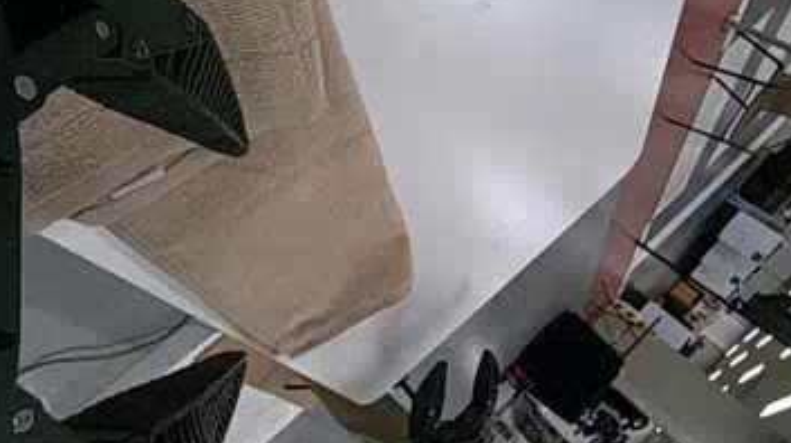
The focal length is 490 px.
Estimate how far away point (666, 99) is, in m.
3.147
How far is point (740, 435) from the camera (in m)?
5.211
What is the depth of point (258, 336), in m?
0.415
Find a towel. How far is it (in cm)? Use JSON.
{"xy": [272, 227], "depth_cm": 34.0}
